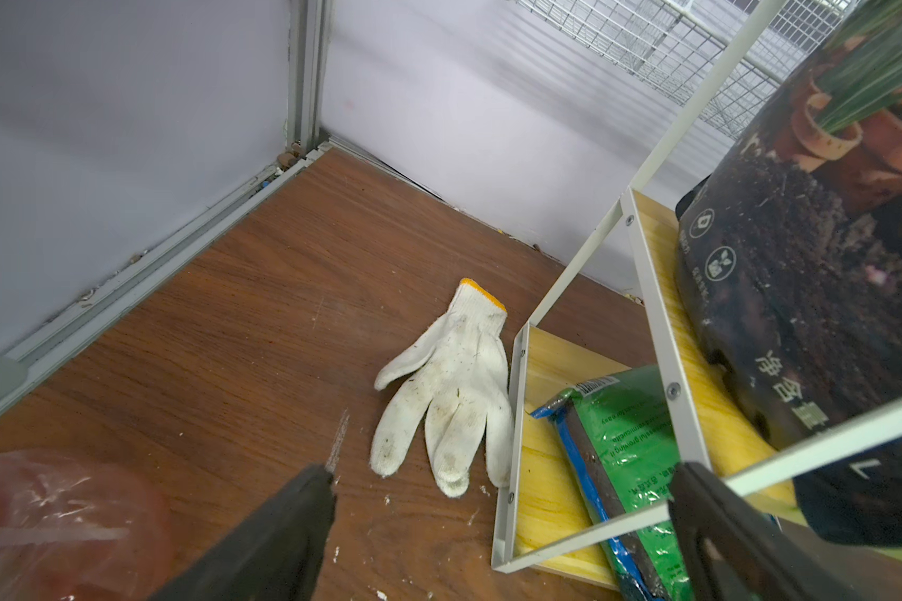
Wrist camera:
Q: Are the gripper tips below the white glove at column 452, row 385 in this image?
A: Yes.
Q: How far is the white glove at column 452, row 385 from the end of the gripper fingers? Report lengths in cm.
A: 23.0 cm.
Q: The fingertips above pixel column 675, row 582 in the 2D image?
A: Yes.
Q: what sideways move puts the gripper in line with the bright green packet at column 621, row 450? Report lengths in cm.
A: Right: 9.0 cm.
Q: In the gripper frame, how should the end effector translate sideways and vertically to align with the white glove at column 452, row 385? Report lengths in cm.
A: Left: 3.9 cm, then down: 13.4 cm.
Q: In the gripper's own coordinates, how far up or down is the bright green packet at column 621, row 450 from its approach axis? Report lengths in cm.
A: Down: 12.9 cm.
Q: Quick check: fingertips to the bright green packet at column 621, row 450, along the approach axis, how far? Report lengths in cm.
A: 11.4 cm.
